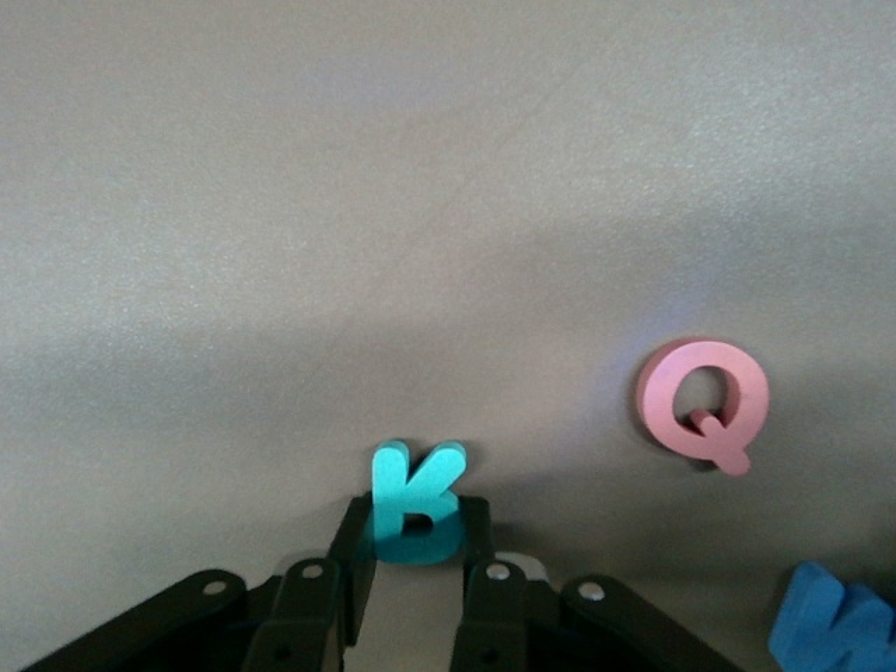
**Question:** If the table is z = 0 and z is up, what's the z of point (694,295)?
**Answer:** 0cm

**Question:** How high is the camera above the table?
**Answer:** 15cm

